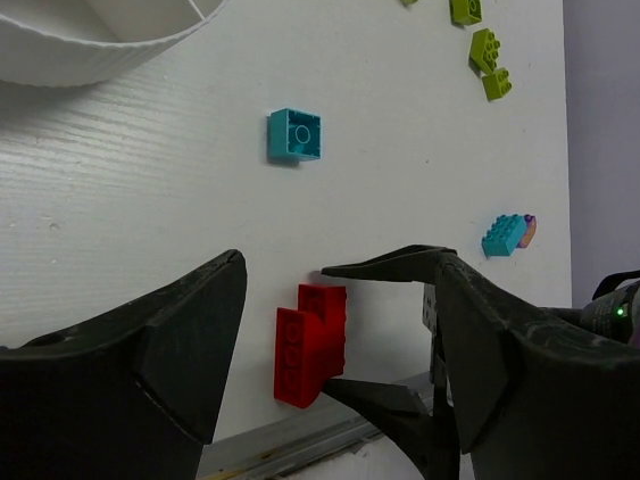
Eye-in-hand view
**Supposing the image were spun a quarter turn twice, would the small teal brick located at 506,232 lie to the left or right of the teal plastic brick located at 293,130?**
left

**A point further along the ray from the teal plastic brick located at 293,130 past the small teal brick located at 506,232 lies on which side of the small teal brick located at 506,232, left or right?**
right

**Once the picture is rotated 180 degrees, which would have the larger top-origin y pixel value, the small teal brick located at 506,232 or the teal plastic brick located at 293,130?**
the teal plastic brick

